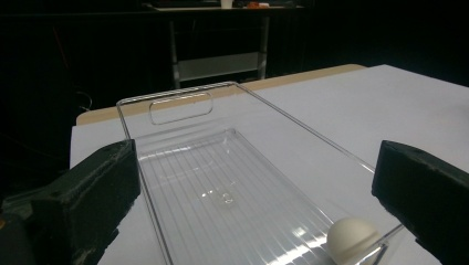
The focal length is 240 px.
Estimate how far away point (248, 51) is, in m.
2.047
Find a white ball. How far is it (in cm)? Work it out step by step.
Position in the image: (352, 234)
Edge pixels: (328, 250), (370, 223)
Span in the image = √((370 − 328)² + (250 − 223)²) = 50 px
True span ≈ 3.7 cm
Distance from the camera = focal length × true span / span in the image = 240 × 3.7 / 50 = 17.8 cm
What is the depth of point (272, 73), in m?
2.203
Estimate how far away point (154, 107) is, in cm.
44.7
